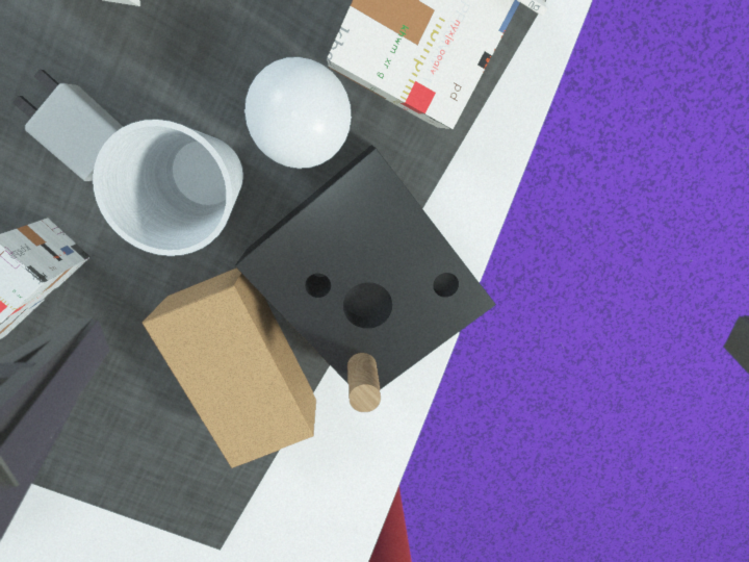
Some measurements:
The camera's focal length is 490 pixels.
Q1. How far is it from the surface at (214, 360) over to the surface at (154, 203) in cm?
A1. roughly 11 cm

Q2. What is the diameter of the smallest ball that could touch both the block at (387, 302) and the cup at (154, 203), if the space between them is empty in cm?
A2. roughly 3 cm

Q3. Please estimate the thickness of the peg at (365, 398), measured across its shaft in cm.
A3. roughly 2 cm

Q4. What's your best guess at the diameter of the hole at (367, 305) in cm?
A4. roughly 3 cm

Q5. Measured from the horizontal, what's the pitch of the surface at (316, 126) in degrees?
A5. roughly 25°

